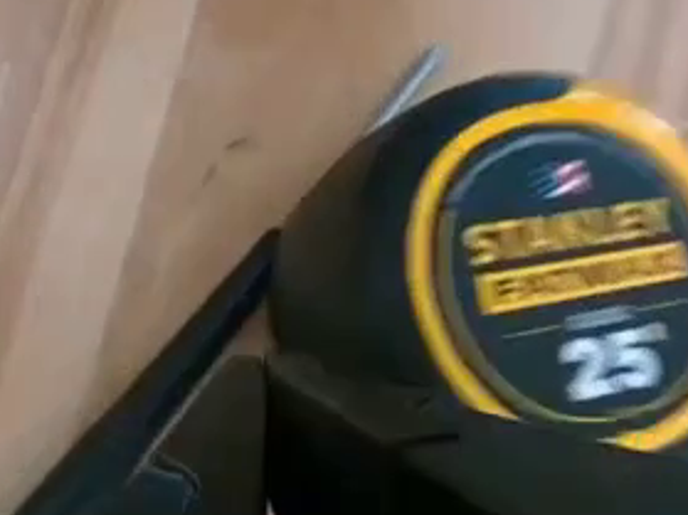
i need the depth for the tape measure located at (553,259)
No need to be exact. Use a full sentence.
The depth of the tape measure located at (553,259) is 13 cm.

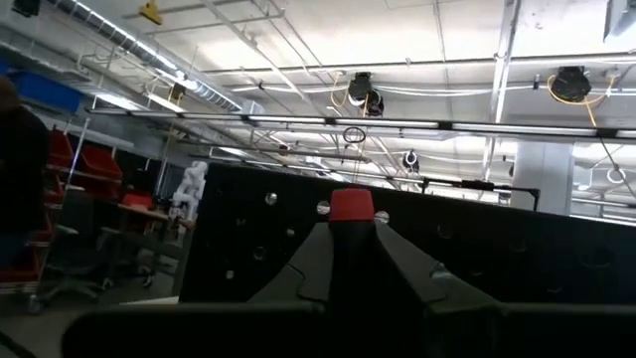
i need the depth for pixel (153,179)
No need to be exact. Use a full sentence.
The depth of pixel (153,179) is 438 cm.

